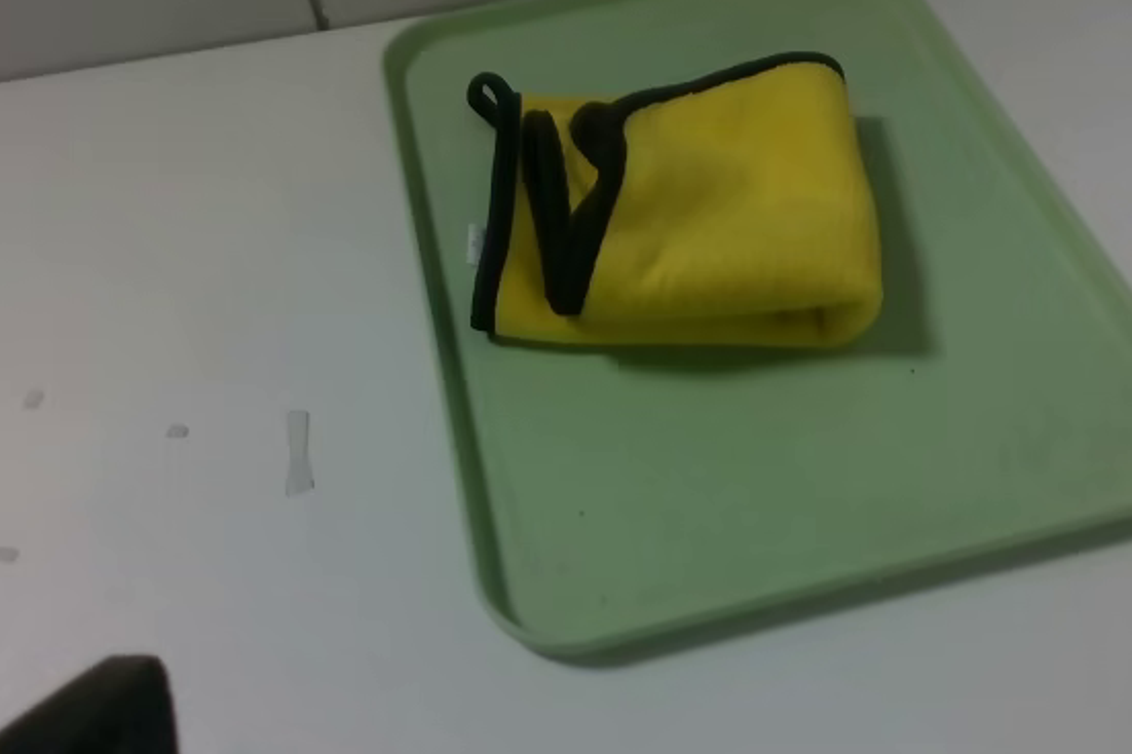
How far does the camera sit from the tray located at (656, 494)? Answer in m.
Somewhere near 0.462 m.

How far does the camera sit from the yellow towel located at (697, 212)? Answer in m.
Somewhere near 0.491 m.

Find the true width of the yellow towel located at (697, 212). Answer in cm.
Approximately 15.2 cm.

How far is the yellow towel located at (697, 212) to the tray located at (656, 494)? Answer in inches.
My estimate is 4.5 in.

